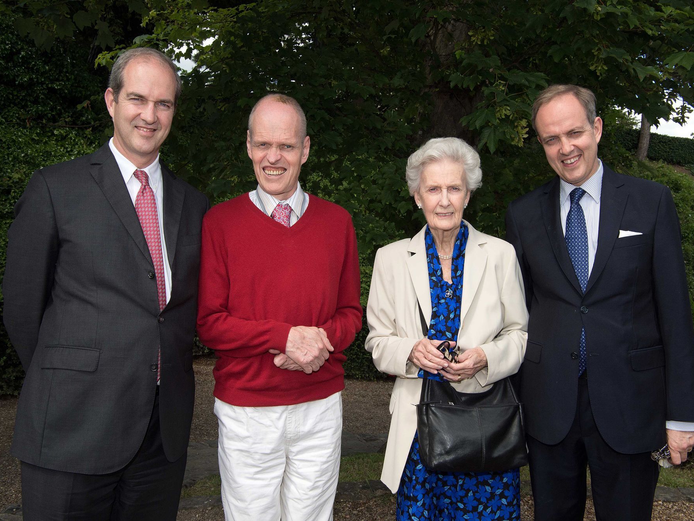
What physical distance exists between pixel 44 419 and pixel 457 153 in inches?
77.4

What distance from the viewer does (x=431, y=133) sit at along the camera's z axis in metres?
5.10

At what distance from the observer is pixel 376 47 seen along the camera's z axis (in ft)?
17.3

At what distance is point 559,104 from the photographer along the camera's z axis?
2637 millimetres

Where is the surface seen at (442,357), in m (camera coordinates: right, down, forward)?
(0.39, 0.40, 2.39)

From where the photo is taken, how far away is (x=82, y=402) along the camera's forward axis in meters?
2.18

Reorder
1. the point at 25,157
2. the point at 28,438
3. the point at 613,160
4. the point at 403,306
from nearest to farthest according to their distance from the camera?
the point at 28,438 < the point at 403,306 < the point at 613,160 < the point at 25,157

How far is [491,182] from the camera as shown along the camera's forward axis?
4.52 m

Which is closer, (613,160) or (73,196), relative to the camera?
(73,196)

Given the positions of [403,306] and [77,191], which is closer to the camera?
[77,191]

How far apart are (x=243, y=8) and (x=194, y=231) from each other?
4620 millimetres

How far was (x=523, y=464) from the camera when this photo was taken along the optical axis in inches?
97.3

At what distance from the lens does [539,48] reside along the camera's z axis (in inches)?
179

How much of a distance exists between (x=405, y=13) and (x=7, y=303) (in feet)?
10.9

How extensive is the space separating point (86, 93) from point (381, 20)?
8.09 meters

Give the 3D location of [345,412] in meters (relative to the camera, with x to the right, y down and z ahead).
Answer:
(-0.02, 2.10, 8.13)

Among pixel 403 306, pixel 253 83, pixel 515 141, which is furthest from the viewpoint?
pixel 253 83

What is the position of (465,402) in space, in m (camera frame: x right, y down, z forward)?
(0.51, 0.60, 2.48)

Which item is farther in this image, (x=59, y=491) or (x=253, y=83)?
(x=253, y=83)

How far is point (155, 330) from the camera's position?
229 centimetres

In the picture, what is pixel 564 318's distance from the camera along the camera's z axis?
2528 mm

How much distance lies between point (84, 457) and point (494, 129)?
110 inches

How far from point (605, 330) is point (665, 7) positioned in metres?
2.31
